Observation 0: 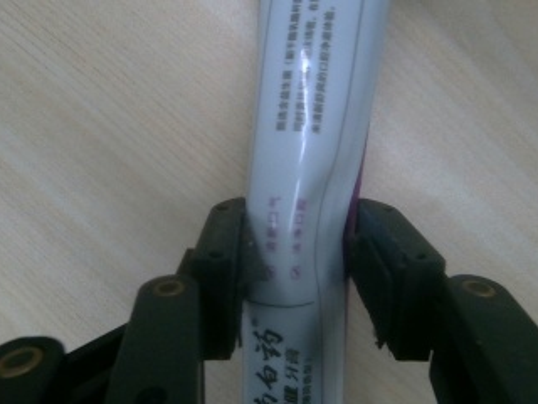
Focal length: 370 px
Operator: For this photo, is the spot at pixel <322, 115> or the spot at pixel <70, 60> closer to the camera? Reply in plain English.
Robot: That would be the spot at pixel <322, 115>.
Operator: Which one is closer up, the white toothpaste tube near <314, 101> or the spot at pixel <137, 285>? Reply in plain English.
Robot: Should be the white toothpaste tube near <314, 101>.
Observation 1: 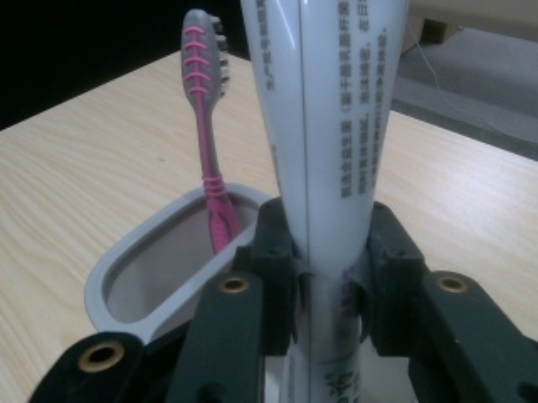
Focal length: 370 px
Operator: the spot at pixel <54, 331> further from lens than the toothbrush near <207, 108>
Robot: yep
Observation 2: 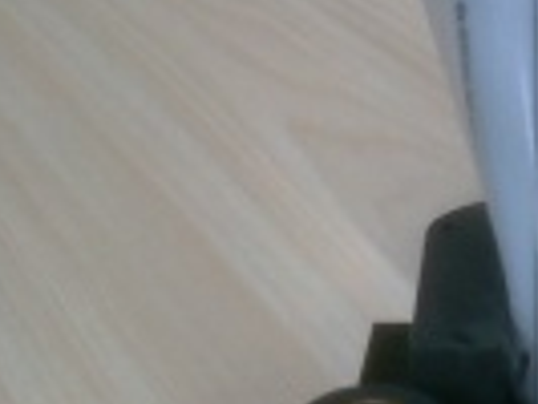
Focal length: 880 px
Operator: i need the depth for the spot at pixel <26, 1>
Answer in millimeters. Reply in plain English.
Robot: Approximately 453mm.
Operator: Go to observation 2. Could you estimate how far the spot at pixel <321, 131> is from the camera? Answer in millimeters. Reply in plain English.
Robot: It's 340mm away.
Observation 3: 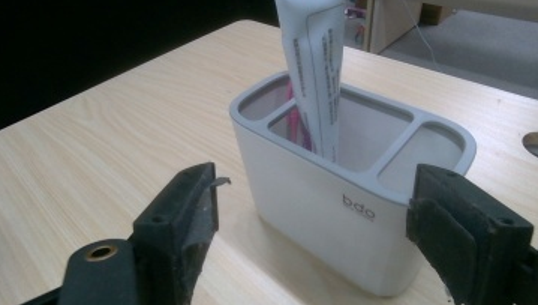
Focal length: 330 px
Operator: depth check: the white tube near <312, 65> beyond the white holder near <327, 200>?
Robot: nope
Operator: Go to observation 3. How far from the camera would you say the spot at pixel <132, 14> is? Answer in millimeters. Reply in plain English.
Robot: Depth: 773mm.
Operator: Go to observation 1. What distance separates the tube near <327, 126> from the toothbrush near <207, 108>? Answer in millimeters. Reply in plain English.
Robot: Roughly 67mm in a straight line.
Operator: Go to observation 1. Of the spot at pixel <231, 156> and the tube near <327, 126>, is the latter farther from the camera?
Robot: nope
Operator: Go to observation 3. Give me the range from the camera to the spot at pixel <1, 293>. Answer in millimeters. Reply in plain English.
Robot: About 266mm.
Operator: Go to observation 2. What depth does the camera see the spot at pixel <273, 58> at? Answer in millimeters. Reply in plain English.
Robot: 374mm, roughly.
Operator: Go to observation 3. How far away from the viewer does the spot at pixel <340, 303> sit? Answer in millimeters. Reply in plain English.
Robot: Estimated at 230mm.
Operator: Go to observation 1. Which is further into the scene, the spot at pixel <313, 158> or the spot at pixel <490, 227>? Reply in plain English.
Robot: Farther: the spot at pixel <490, 227>
